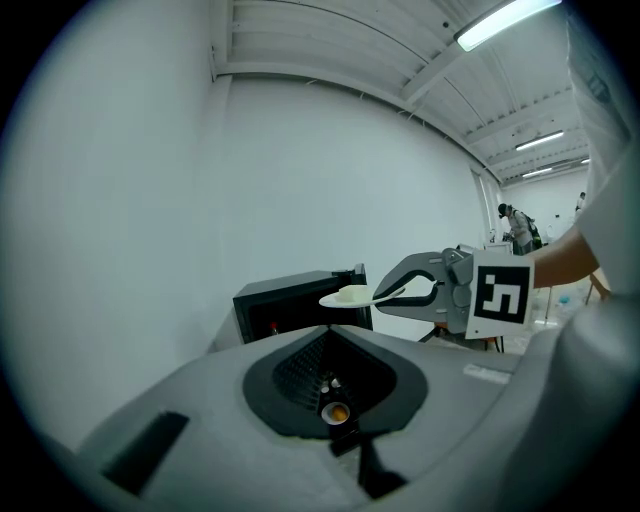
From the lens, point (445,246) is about 1386 millimeters away.
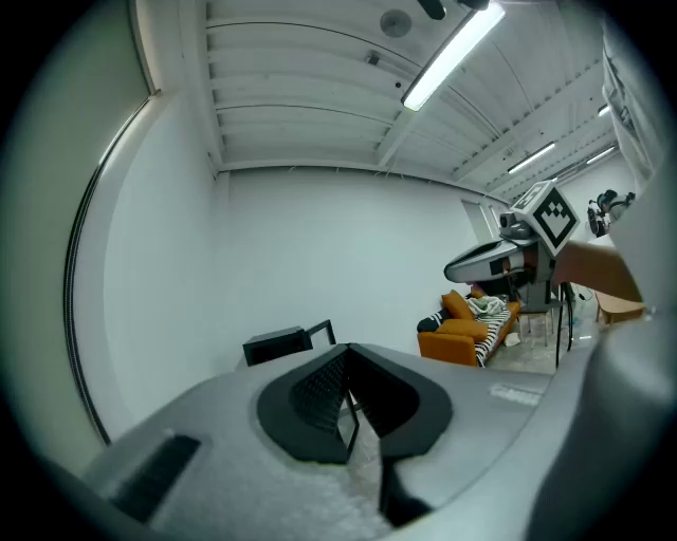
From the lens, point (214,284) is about 1056 millimeters away.
